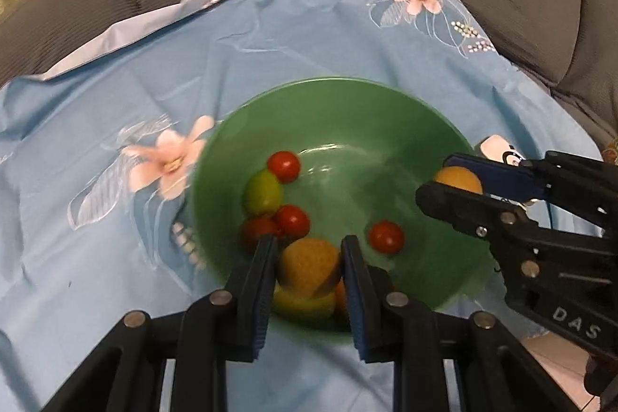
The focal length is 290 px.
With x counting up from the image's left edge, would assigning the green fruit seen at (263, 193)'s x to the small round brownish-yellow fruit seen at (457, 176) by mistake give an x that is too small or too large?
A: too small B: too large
A: too small
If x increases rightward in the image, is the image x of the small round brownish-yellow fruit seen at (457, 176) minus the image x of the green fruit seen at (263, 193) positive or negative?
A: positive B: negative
A: positive
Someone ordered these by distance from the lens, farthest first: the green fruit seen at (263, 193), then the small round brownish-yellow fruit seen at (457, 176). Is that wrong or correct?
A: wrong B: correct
B: correct
